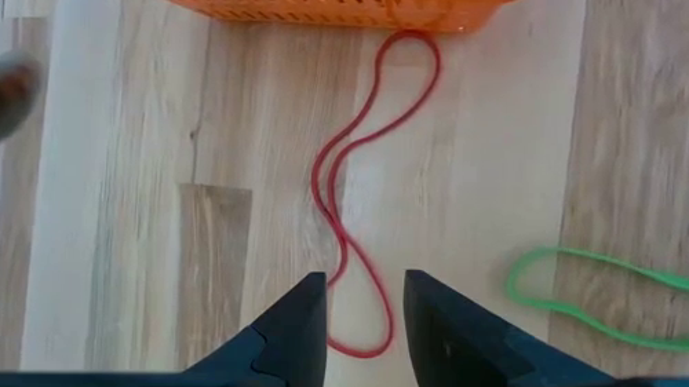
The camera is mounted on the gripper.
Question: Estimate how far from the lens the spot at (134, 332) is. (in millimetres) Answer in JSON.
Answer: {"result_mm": 219}

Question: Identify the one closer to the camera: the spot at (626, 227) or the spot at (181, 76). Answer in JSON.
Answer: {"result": "spot at (626, 227)"}

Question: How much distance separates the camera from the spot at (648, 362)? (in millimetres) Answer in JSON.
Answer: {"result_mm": 165}

